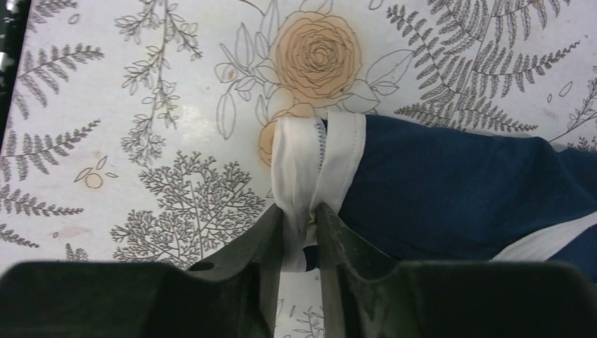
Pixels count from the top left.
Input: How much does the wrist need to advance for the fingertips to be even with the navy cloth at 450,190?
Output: approx. 0.3 inches
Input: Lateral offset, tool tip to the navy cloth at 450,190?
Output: right by 3.0 inches
